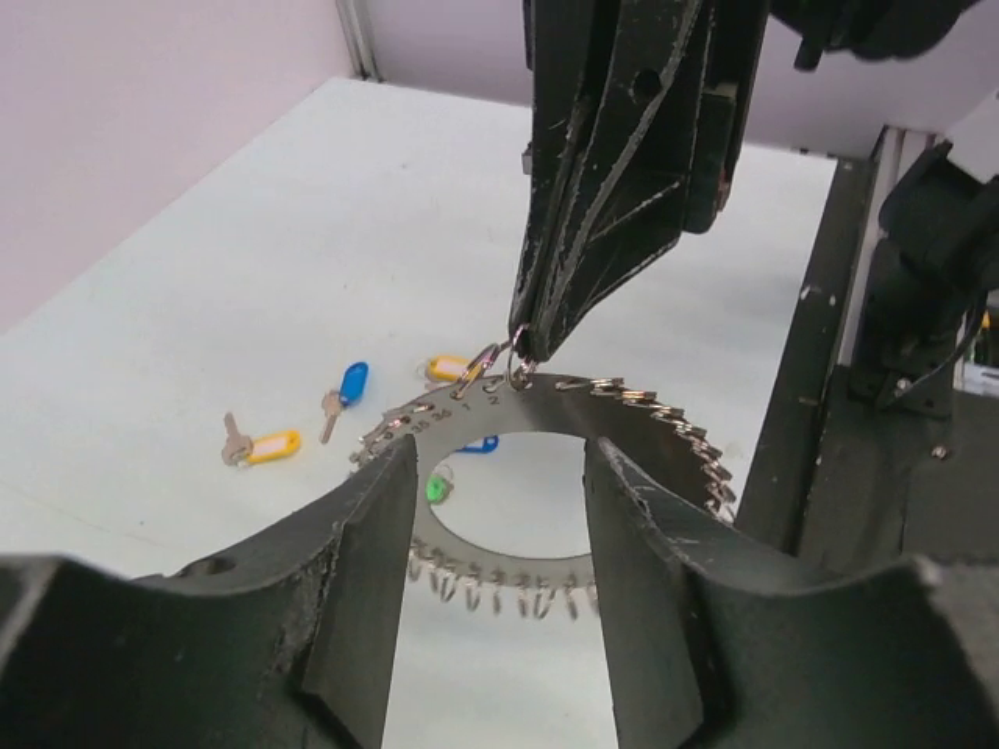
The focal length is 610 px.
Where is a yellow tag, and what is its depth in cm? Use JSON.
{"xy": [275, 445], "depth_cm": 48.1}
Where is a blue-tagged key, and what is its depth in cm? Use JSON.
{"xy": [355, 378], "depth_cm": 51.7}
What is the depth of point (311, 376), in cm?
53.5
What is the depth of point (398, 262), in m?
0.622
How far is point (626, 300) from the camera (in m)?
0.566
